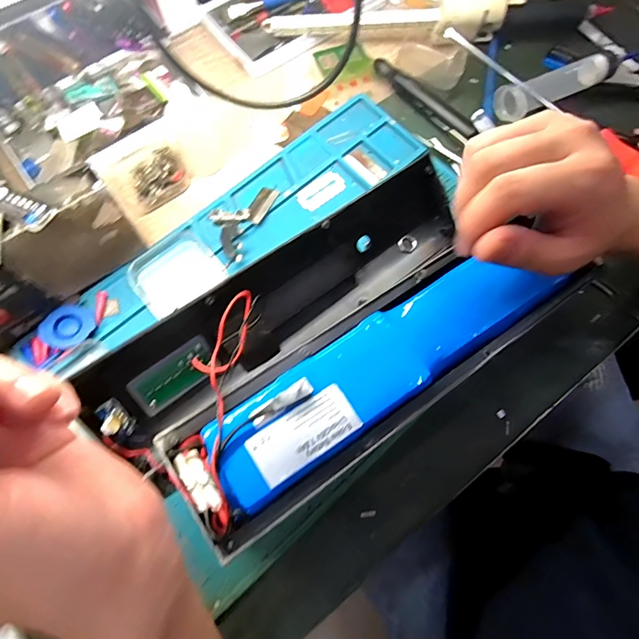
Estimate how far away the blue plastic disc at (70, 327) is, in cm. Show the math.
Endpoints: (37, 327), (96, 327)
Physical size ≈ 4.5 cm
Size in the image = 96 - 37 = 59 px
Focal length ≈ 420 px
Depth = focal length · physical size / size in the image = 420 · 4.5 / 59 = 32.0 cm
